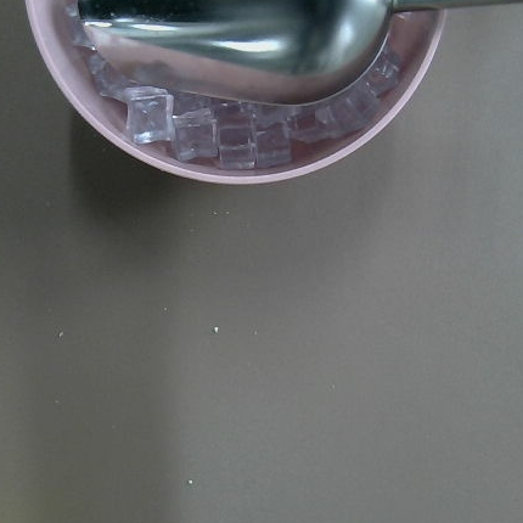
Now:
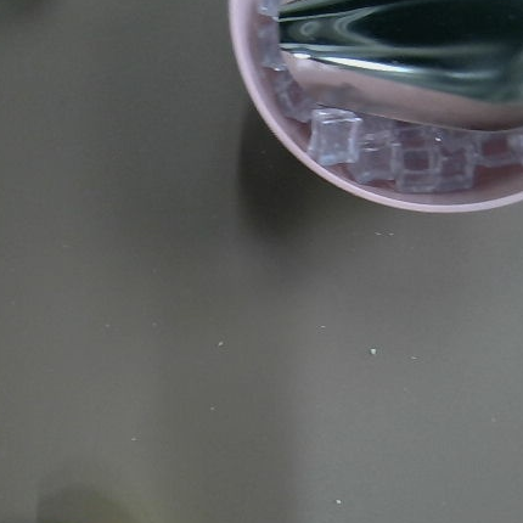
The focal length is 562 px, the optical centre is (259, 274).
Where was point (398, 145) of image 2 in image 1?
[215, 121]
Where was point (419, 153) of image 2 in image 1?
[239, 131]
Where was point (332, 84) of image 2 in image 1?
[144, 61]
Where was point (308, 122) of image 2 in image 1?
[124, 100]
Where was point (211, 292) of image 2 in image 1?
[48, 281]
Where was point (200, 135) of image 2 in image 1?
[27, 119]
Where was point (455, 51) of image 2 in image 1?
[249, 25]
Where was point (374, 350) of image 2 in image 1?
[216, 329]
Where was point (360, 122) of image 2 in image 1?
[172, 98]
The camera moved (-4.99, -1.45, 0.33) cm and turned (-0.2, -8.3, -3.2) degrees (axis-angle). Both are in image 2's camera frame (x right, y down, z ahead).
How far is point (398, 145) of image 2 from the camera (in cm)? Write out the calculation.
In image 1: (215, 121)
Lens distortion: small
With the camera's turn undone = (215, 121) rotated by (0.2, 8.3, 3.2) degrees = (305, 119)
Shift in x = 305 − 398 = -93 px
Pixels from centre = 305 − 259 = 46 px
Depth = (focal length × move right − pixels from centre × move ahead) / shift = (562 × (-4.99) − 46 × 0.33) / (-93) = (-2804.38 − 15.18) / (-93) = -2819.56 / (-93) = 30.3 cm
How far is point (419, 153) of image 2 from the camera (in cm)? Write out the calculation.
In image 1: (239, 131)
Lens distortion: small
With the camera's turn undone = (239, 131) rotated by (0.2, 8.3, 3.2) degrees = (329, 129)
Shift in x = 329 − 419 = -90 px
Pixels from centre = 329 − 259 = 70 px
Depth = (focal length × move right − pixels from centre × move ahead) / shift = (562 × (-4.99) − 70 × 0.33) / (-90) = (-2804.38 − 23.1) / (-90) = -2827.48 / (-90) = 31.4 cm
